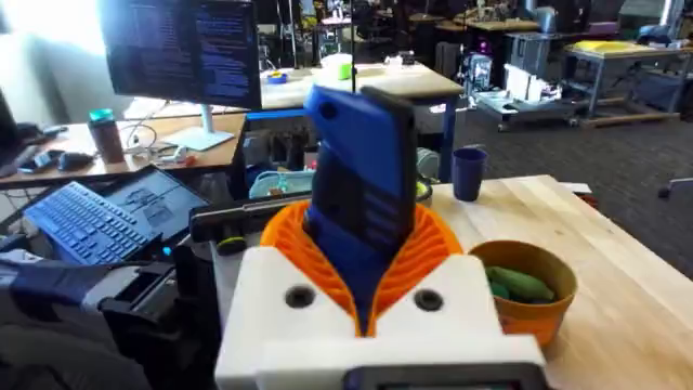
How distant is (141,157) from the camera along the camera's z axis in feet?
5.224

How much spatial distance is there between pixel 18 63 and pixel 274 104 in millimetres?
2110

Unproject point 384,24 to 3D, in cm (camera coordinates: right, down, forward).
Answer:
(46.5, -227.2, 544.5)

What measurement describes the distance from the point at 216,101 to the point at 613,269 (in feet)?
4.855

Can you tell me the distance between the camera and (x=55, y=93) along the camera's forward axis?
10.832 ft

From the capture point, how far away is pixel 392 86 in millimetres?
2434

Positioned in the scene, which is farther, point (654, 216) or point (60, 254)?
point (654, 216)

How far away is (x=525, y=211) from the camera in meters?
0.849

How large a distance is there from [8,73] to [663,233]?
14.328 feet

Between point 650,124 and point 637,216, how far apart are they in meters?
2.105

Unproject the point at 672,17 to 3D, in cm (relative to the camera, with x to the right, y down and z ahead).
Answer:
(336.7, -179.7, 413.8)

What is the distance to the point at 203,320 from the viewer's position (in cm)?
35.9

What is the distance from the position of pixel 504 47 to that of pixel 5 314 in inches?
200.47

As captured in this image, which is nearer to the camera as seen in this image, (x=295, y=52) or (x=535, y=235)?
(x=535, y=235)

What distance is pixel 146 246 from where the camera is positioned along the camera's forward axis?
81.6cm

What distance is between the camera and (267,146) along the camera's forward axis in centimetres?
295.8

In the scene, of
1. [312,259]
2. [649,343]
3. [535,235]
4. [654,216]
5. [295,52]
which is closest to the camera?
[312,259]

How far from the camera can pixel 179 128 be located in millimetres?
1872

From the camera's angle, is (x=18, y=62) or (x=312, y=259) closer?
(x=312, y=259)

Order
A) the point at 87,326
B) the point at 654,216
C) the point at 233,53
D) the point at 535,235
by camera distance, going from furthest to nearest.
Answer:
the point at 654,216 → the point at 233,53 → the point at 535,235 → the point at 87,326

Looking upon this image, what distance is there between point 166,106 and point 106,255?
5.499 feet

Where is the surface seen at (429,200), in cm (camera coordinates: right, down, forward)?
(17.7, 2.6, 89.9)

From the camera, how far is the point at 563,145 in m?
3.428
